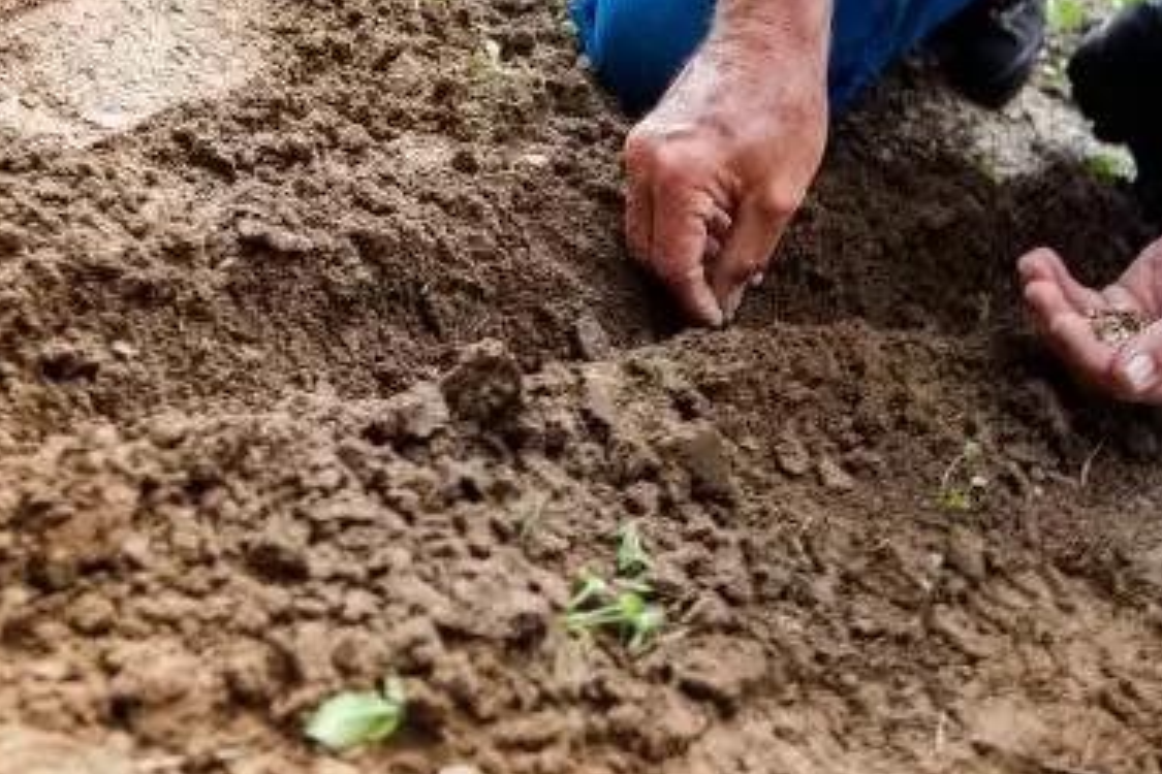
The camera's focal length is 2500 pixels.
real distance pixel (x=983, y=47) to the seedling sprout at (x=618, y=599): 54.8 cm
measured depth of the seedling sprout at (x=618, y=599): 91.6 cm
camera proximity pixel (x=395, y=7) vs pixel (x=1, y=518): pixel (x=1, y=518)
pixel (x=1, y=518)–pixel (x=395, y=7) distance: 40.0 cm
pixel (x=227, y=589) distance from lens: 87.8 cm
pixel (x=983, y=47) distance from lens: 135.2 cm
